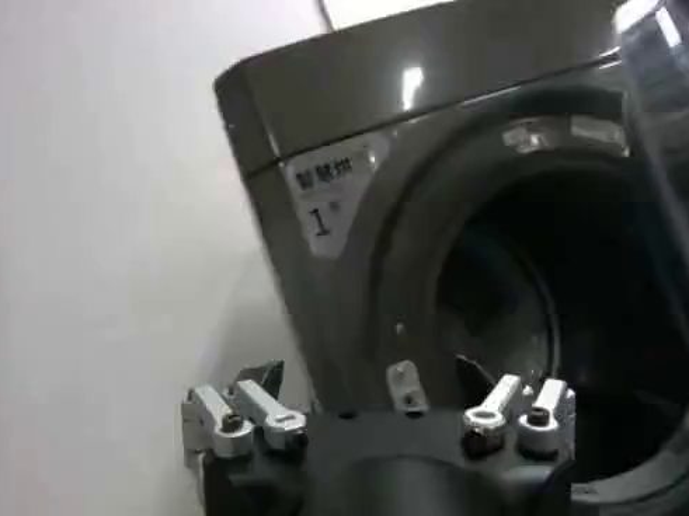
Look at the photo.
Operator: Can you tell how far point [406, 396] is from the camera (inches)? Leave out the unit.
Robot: 20.5
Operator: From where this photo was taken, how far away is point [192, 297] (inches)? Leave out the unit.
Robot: 47.0
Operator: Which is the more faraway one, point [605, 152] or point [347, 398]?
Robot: point [605, 152]
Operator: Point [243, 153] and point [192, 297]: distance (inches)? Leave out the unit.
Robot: 28.4
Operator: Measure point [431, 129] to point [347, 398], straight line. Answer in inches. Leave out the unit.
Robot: 13.1
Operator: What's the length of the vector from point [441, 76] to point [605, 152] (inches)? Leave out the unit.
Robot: 9.6
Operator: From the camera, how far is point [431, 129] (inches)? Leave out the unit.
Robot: 22.0
